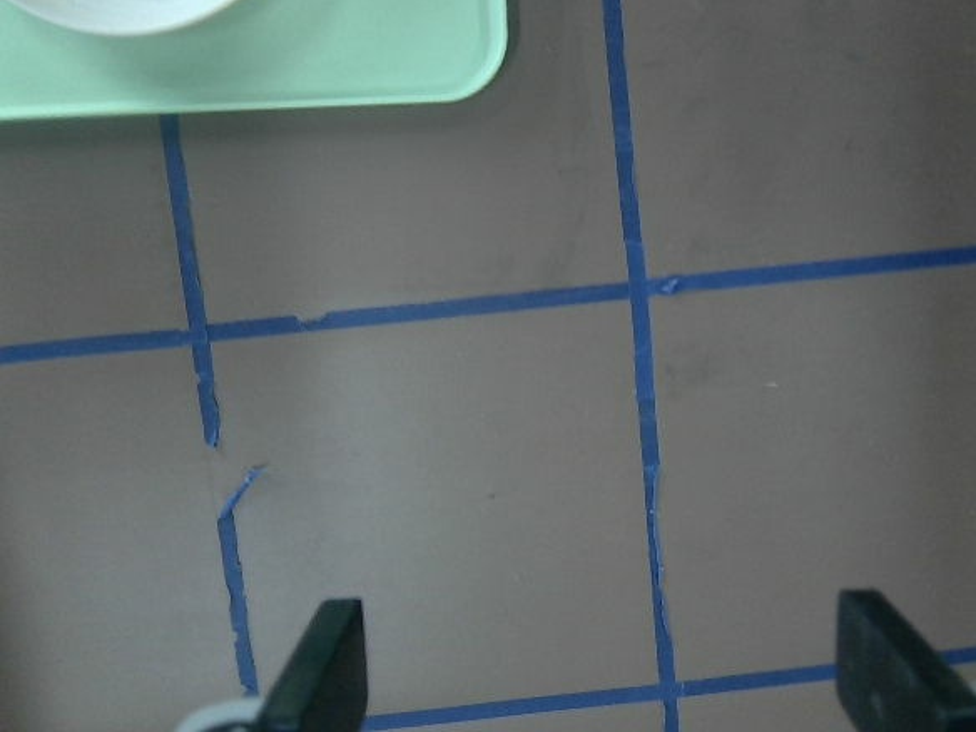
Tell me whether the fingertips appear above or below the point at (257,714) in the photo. above
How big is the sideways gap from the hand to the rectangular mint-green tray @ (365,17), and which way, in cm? left: 10.6
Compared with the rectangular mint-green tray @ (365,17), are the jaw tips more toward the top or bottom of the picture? bottom
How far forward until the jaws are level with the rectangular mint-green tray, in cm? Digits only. 27.2
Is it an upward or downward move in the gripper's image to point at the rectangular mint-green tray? up
